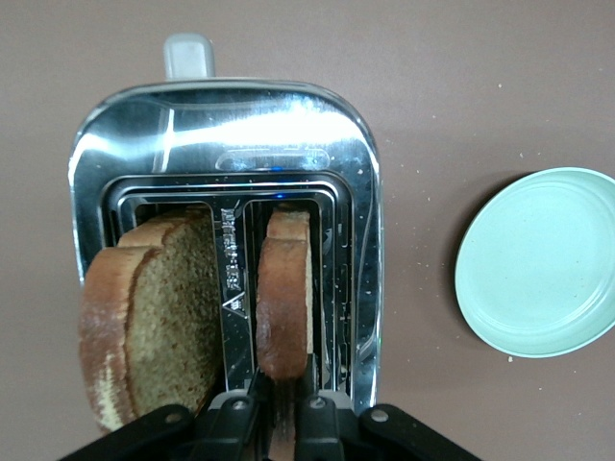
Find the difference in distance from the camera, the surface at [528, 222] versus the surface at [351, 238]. 18.9 cm
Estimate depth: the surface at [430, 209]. 37.1 cm
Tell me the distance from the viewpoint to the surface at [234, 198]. 17.5 cm
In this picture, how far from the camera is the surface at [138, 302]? 14.6 cm
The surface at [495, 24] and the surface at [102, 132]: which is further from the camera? The surface at [495, 24]
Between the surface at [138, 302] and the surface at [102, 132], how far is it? 8.0 cm
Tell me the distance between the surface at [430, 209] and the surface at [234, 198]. 25.0 cm
